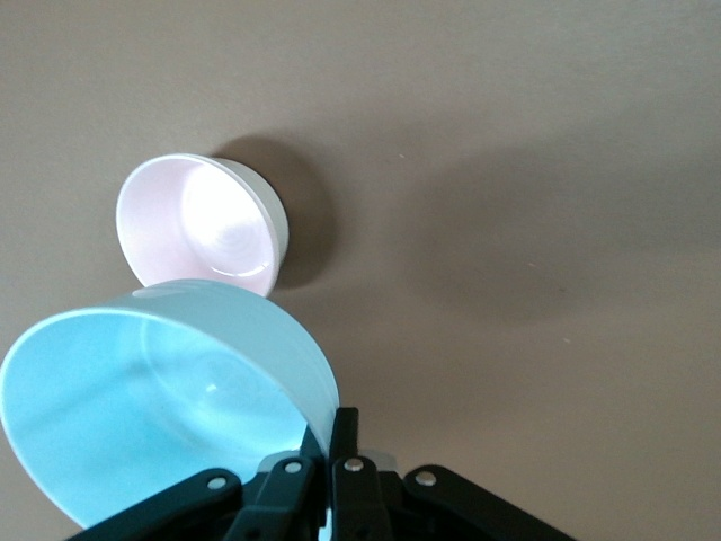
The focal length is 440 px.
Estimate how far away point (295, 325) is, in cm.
15.0
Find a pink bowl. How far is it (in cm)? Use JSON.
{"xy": [204, 225], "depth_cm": 31.9}
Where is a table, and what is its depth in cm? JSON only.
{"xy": [531, 168], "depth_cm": 26.9}
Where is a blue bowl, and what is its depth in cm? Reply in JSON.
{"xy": [148, 405], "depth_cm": 18.8}
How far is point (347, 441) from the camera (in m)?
0.13
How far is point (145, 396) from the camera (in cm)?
18.7
